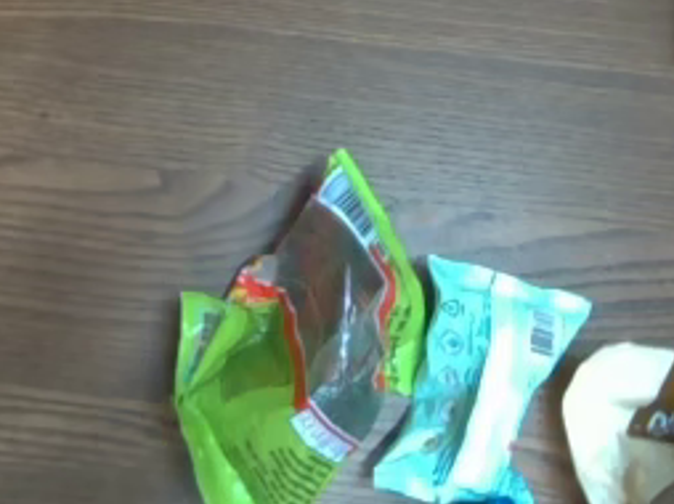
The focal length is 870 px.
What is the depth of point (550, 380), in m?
0.466
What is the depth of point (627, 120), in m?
0.506
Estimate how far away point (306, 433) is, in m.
0.397
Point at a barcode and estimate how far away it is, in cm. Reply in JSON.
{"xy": [340, 200], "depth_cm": 43.0}
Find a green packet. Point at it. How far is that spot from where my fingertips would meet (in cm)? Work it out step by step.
Where the fingertips would meet: at (264, 446), depth ≈ 9.5 cm
Green packet: at (301, 348), depth ≈ 40.7 cm
Forward = object depth - fingertip depth = 40.7 - 9.5 = 31.2 cm
Right of the fingertips ≈ 1.4 cm
Down from the fingertips ≈ 6.4 cm
Distance = sqrt(forward^2 + right^2 + down^2) = sqrt(31.2^2 + 1.4^2 + 6.4^2) = 31.9 cm
